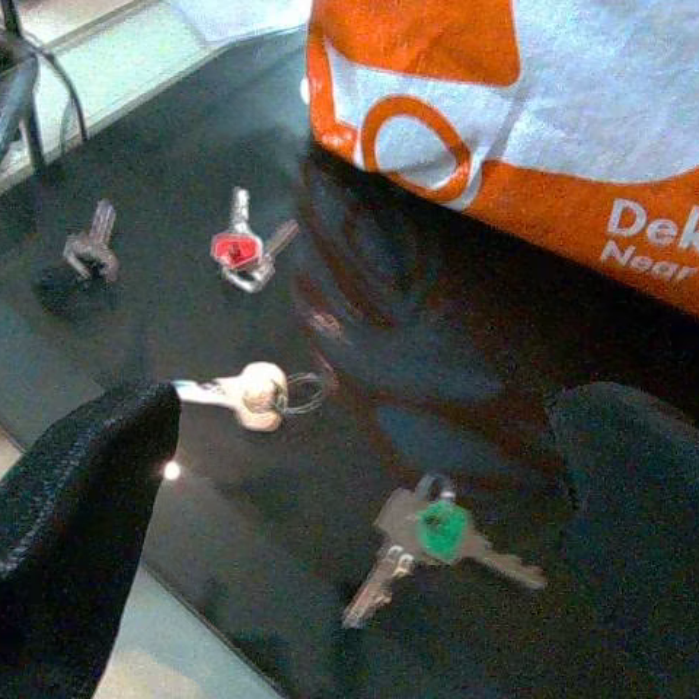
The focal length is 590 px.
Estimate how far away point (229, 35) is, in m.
0.358
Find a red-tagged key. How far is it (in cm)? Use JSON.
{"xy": [236, 251], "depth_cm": 27.1}
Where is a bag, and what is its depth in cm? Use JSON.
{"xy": [610, 131], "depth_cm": 20.0}
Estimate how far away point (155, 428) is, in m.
0.091
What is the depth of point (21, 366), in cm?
23.2
